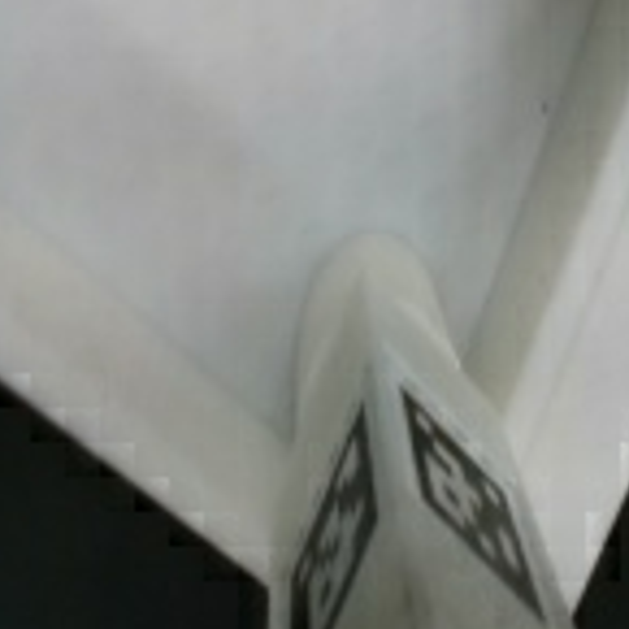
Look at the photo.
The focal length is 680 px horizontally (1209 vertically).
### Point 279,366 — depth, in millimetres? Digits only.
152

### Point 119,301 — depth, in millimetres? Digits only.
148

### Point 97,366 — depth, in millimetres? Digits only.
129

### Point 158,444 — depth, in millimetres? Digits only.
129

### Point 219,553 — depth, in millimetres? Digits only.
163

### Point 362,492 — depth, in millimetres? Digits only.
87

